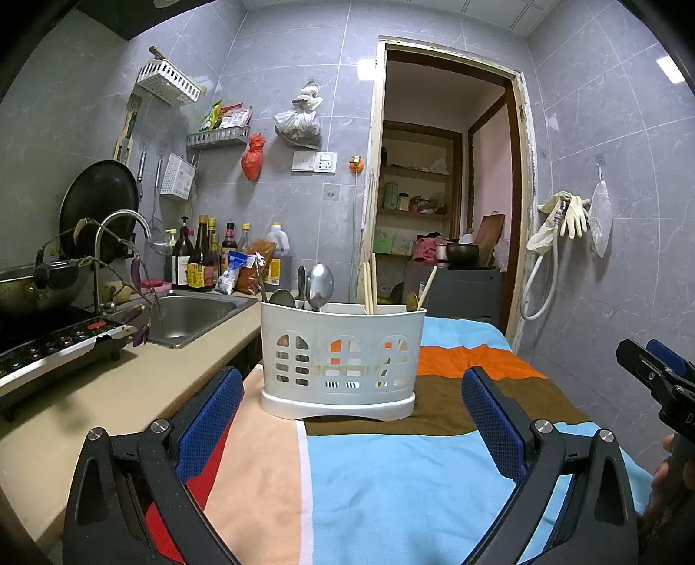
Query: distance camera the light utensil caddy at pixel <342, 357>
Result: approx. 26.7 centimetres
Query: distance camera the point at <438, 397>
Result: approx. 32.8 centimetres
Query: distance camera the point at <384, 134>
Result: approx. 212.5 centimetres
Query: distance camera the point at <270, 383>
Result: approx. 28.1 centimetres
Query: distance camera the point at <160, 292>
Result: approx. 73.7 centimetres
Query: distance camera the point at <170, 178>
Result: approx. 74.3 centimetres
